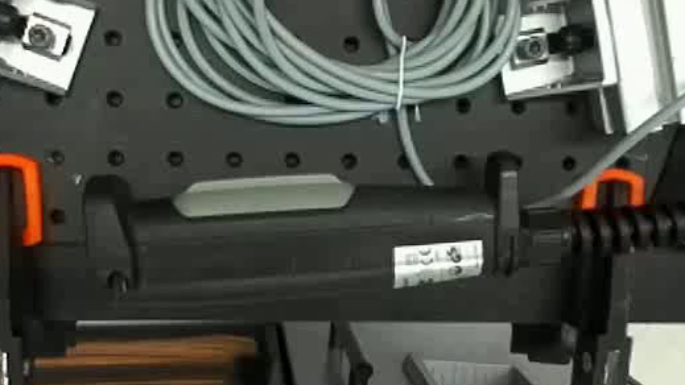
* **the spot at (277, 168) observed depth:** 0.515 metres
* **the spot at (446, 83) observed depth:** 0.498 metres
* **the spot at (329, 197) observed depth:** 0.486 metres
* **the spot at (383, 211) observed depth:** 0.475 metres
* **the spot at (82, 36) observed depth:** 0.491 metres
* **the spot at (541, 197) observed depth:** 0.529 metres
